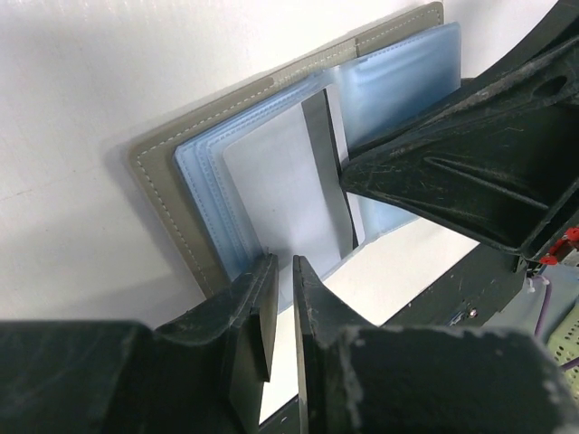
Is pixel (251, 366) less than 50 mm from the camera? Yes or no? no
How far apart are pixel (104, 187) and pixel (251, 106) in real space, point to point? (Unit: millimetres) 56 mm
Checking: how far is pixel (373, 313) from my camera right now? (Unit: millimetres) 238 mm
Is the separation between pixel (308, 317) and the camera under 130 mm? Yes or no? yes
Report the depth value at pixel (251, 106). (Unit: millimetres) 126 mm
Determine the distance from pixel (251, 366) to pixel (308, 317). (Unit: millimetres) 24 mm
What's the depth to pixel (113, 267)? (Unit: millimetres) 118 mm
